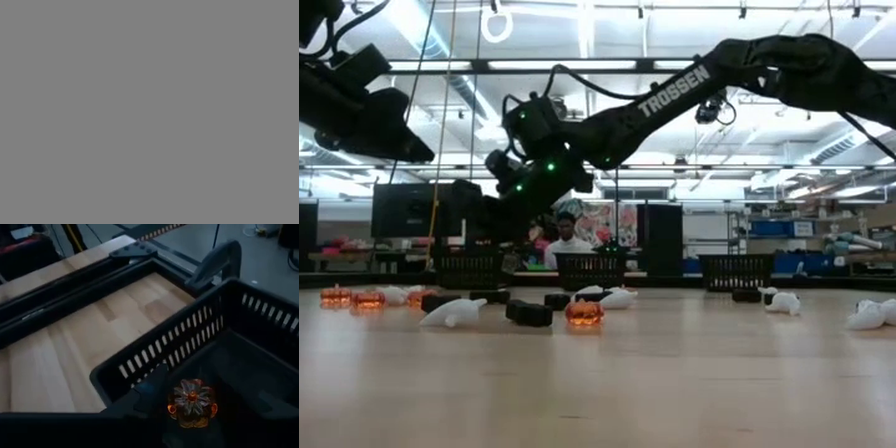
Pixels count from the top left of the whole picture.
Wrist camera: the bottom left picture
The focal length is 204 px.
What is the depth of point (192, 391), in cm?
9.6
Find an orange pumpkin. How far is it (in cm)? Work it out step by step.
Pixel: (190, 401)
Edges: (191, 379), (193, 427)
Apparent size = √((193 − 191)² + (427 − 379)²) = 48 px
Actual size ≈ 2.2 cm
Depth = focal length × actual size / apparent size = 204 × 2.2 / 48 = 9.3 cm
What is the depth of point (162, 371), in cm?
9.3
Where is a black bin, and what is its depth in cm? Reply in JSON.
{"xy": [279, 357], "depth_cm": 18.7}
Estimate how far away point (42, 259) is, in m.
1.83
